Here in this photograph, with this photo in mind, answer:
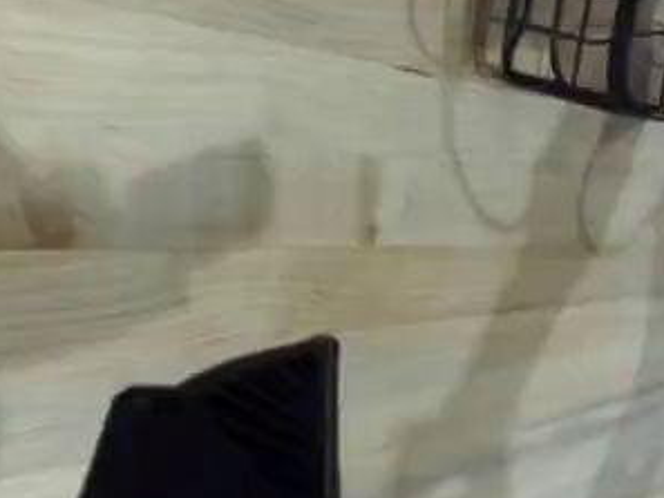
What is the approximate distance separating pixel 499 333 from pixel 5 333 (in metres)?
0.318

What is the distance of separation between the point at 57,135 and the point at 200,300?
0.316ft

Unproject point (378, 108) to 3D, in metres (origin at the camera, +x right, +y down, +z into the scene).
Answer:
(0.024, -0.070, 0.410)

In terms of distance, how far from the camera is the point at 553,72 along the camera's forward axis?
0.498m

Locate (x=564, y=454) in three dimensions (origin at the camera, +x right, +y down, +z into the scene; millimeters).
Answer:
(179, 158, 617)

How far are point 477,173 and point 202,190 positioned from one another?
0.611ft

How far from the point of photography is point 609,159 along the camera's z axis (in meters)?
0.566

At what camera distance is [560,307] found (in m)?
0.565

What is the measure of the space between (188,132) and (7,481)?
0.516 ft

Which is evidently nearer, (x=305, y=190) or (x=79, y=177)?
(x=79, y=177)

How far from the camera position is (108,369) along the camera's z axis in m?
0.338

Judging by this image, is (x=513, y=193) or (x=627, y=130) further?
(x=627, y=130)

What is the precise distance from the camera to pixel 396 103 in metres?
0.418

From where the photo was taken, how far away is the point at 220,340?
1.225ft

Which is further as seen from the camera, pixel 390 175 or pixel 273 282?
pixel 390 175

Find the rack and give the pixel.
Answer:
(615, 39)

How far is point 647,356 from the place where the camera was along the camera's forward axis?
674 millimetres

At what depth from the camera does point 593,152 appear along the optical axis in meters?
0.550
